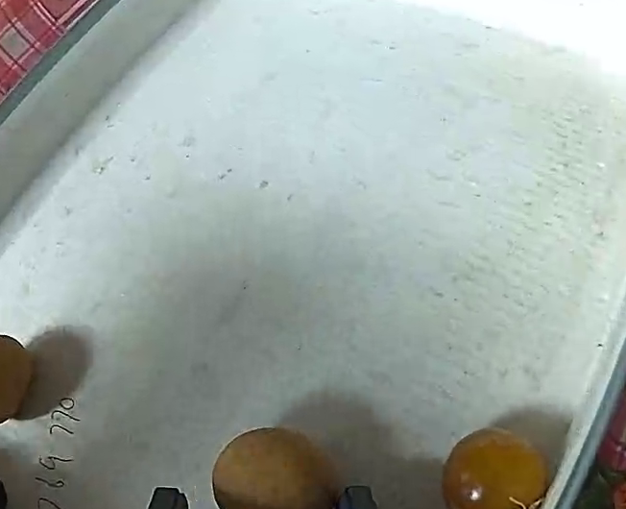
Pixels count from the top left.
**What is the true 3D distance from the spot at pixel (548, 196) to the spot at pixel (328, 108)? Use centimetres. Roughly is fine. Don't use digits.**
Eight centimetres.

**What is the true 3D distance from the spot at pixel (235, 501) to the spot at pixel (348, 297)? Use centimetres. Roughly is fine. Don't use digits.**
Six centimetres.

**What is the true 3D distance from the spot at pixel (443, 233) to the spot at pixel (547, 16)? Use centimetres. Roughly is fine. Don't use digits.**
Ten centimetres.

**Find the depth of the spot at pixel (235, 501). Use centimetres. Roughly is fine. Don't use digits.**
Eleven centimetres.

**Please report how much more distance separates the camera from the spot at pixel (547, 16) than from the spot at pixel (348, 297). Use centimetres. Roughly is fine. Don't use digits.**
Four centimetres.

